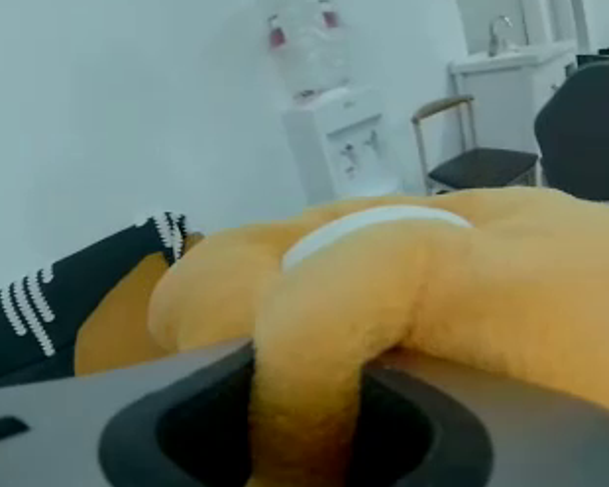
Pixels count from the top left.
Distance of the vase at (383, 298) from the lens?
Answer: I can't tell, because I don't see any vase.
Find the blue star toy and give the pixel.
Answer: I can't find the blue star toy in this picture.
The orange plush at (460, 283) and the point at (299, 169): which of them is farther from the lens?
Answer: the point at (299, 169)
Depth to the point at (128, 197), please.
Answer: 37.5 inches
